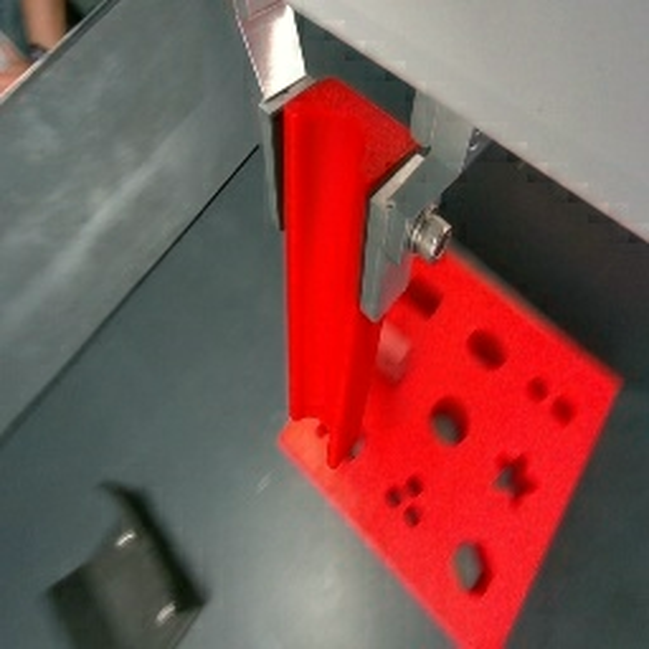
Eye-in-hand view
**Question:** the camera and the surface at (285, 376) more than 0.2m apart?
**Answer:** Yes

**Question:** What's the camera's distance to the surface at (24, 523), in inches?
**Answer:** 17.7in

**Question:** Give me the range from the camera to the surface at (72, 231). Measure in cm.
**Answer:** 48.6cm

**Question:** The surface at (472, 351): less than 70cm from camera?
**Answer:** Yes

